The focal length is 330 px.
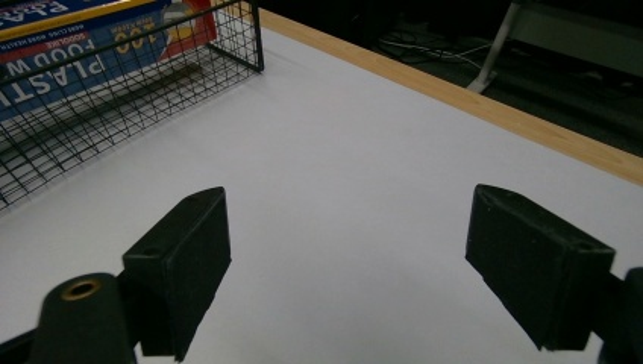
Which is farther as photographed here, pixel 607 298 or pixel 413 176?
pixel 413 176

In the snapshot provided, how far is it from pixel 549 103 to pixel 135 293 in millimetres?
1919

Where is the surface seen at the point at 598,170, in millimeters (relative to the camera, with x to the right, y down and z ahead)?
(242, -10, 285)

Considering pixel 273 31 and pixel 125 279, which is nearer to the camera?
pixel 125 279

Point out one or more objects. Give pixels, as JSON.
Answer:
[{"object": "box", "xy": [78, 52]}, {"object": "basket", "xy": [114, 99]}]

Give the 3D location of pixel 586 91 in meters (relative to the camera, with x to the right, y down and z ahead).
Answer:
(1.336, -0.454, 1.648)

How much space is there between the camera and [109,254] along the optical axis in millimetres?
209

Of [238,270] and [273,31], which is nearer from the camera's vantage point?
[238,270]

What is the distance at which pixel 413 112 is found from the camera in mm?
324

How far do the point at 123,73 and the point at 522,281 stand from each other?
1.071 ft

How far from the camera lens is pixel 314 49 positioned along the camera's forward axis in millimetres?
397

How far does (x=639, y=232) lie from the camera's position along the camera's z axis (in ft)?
0.80

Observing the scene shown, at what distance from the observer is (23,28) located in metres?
0.24

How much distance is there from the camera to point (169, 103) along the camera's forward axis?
313 millimetres

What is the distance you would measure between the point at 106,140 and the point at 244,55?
0.574 feet

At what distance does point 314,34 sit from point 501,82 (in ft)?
5.08

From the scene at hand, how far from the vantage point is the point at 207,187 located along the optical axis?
9.83 inches

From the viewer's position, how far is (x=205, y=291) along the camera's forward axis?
0.08m
